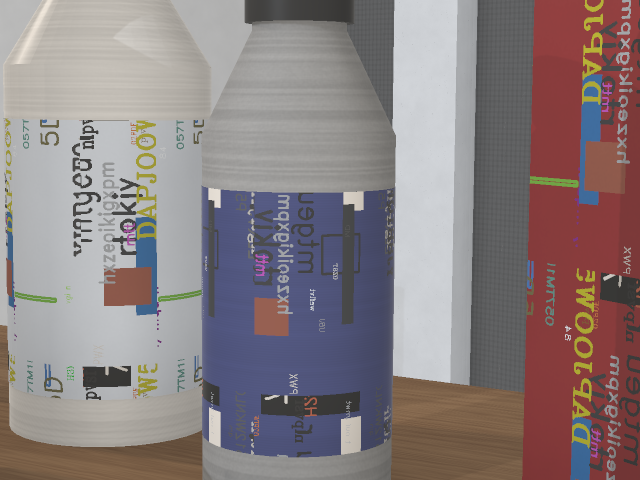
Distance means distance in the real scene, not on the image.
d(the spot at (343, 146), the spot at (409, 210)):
2.7 metres
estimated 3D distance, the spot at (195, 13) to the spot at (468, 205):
0.8 metres
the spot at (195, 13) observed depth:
3.2 metres
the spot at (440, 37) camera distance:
3.0 metres
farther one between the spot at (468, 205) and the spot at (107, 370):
the spot at (468, 205)
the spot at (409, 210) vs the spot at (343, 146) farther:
the spot at (409, 210)
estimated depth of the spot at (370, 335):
0.3 metres
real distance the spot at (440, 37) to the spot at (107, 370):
2.7 metres
